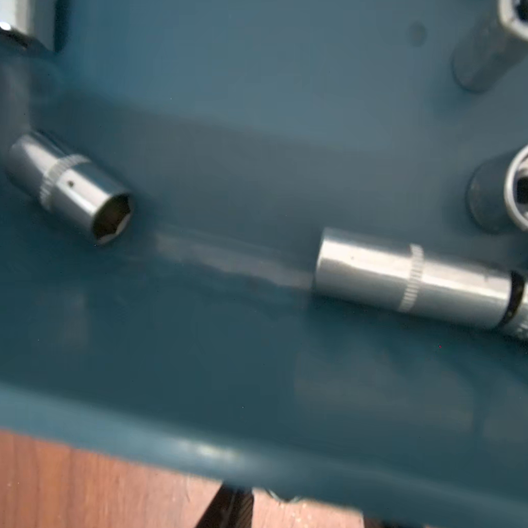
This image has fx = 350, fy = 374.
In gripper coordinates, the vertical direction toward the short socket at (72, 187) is up.
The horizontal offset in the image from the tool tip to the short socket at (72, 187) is 6.4 centimeters to the left.
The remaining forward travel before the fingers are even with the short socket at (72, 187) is 3.0 centimeters.
